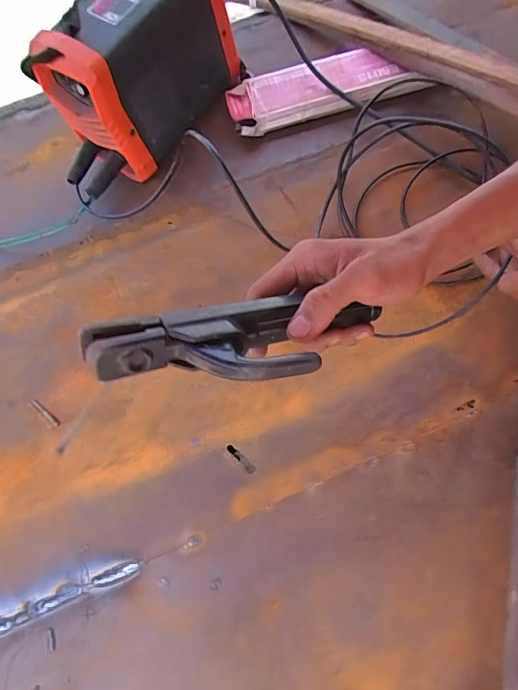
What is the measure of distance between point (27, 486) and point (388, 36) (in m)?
0.748

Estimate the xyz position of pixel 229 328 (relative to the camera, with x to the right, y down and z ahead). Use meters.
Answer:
(-0.014, -0.009, 0.250)

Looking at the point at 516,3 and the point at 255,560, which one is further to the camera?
the point at 516,3

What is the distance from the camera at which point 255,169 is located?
63.6cm

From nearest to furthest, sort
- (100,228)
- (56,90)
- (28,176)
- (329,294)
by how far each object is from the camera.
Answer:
(329,294) → (56,90) → (100,228) → (28,176)

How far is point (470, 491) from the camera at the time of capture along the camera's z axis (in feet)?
1.438

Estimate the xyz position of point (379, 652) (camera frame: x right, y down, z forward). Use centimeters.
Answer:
(12.4, 31.2, 40.6)

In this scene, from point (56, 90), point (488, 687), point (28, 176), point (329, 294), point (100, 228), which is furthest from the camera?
point (28, 176)

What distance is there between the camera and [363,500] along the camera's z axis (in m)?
0.453

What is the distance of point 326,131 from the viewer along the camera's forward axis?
0.644m

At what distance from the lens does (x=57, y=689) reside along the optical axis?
44.4 centimetres

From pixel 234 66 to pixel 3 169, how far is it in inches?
14.92

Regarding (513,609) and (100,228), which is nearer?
(513,609)

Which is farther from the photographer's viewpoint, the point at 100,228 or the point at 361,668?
the point at 100,228

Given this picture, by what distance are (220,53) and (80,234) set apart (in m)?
0.316

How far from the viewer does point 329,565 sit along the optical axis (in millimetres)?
440

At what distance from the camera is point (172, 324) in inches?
9.58

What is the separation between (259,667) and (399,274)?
407 mm

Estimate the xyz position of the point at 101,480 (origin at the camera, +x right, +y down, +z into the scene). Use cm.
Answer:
(-17.3, 15.8, 51.9)

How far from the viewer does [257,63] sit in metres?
0.740

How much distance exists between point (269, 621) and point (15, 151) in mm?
742

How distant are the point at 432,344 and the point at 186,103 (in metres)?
0.476

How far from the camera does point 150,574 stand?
0.466 metres
